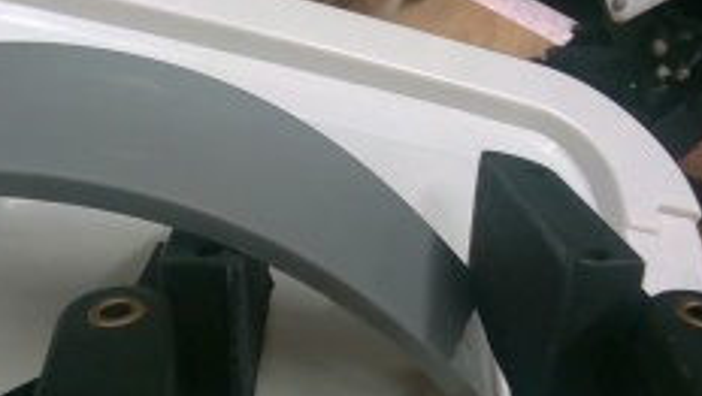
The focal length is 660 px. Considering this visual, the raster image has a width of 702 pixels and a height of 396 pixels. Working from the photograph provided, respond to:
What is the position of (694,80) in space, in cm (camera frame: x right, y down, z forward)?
(16.4, -5.7, 32.4)

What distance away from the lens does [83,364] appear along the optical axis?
2.42 inches

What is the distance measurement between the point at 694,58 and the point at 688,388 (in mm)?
303

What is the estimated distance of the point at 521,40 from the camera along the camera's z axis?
49.2 cm

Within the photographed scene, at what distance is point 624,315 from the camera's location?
0.262 ft

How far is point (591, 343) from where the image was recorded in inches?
3.19

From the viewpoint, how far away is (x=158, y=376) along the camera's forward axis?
0.061 metres

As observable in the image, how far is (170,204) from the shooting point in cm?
7.1

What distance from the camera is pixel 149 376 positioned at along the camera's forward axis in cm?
6.1

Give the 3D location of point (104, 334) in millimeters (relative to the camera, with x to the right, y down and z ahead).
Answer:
(-25, 14, 66)

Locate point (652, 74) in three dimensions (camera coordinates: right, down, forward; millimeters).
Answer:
(149, -62, 333)

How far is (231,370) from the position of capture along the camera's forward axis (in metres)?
0.079

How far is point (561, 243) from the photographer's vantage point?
81 mm
